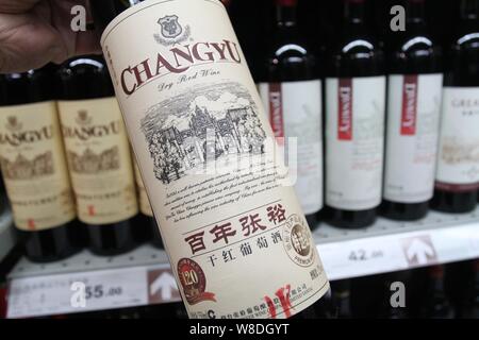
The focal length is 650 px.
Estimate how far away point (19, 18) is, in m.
0.567
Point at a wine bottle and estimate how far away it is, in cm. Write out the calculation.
Location: (98, 154)
Opposite edges: (79, 58), (115, 252)
Span in the image = √((115 - 79)² + (252 - 58)²) = 197 px
True span ≈ 19.5 cm
Depth = focal length × true span / span in the image = 650 × 19.5 / 197 = 64.3 cm
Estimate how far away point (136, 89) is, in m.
0.462
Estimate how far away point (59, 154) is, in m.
0.656
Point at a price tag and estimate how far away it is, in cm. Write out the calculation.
Location: (77, 292)
Opposite edges: (9, 300), (147, 285)
Span in the image = √((147 - 9)² + (300 - 285)²) = 139 px
True span ≈ 13.5 cm
Depth = focal length × true span / span in the image = 650 × 13.5 / 139 = 63.1 cm
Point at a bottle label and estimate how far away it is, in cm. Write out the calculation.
Location: (354, 141)
Opposite edges: (352, 209), (357, 78)
Span in the image = √((357 - 352)² + (209 - 78)²) = 131 px
True span ≈ 13.9 cm
Depth = focal length × true span / span in the image = 650 × 13.9 / 131 = 69.0 cm
